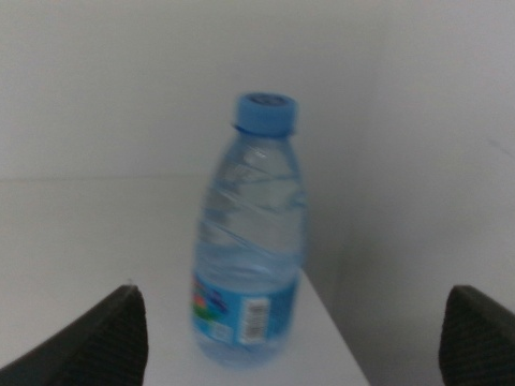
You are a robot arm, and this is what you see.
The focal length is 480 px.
Question: Please estimate the real-world length of the bottle at column 250, row 252, taking its longest visible dimension. Report lengths in cm.
Answer: 16.0 cm

Question: How wide does the hand have to open to take the bottle at column 250, row 252 (cm)?
Answer: 6.3 cm

